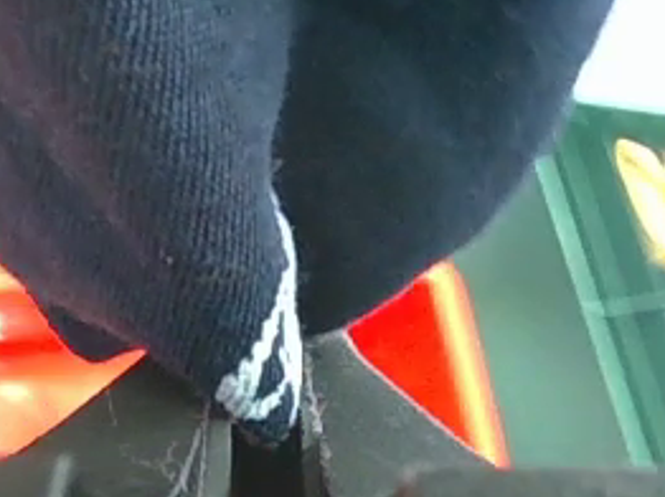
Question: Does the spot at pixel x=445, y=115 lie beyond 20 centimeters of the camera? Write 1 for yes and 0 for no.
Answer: 0

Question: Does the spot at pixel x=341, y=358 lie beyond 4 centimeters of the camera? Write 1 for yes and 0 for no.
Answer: 1

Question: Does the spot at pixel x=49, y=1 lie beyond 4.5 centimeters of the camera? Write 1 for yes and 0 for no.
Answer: 1

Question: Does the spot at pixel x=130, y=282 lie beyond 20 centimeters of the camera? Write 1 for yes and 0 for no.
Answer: 0

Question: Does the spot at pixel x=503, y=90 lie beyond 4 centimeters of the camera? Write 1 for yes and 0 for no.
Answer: 1

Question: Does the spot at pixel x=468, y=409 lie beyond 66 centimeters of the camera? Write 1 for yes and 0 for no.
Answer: 0

